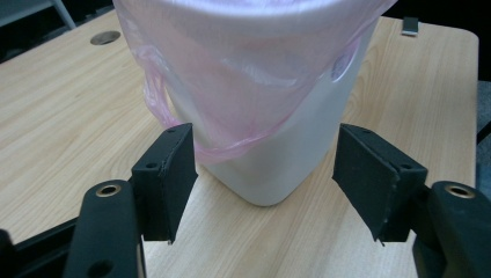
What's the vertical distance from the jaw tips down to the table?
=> 0.099 m
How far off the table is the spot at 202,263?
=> 0.000 m
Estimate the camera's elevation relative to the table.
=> 0.190 m
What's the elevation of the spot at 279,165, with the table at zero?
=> 0.054 m
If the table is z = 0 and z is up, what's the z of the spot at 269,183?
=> 0.036 m
